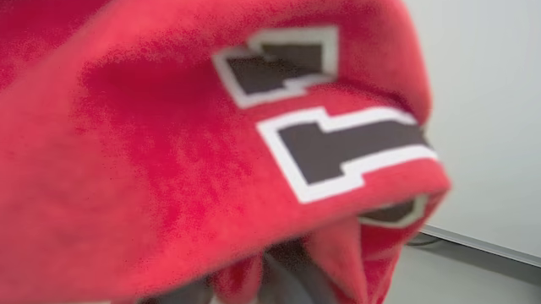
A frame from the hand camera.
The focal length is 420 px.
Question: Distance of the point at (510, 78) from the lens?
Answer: ~58 cm.

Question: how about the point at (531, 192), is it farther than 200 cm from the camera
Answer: Nope.

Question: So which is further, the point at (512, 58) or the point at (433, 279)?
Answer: The point at (433, 279).

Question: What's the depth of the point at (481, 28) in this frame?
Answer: ~56 cm.

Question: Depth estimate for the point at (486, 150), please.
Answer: ~65 cm.

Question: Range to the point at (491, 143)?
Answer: ~64 cm.

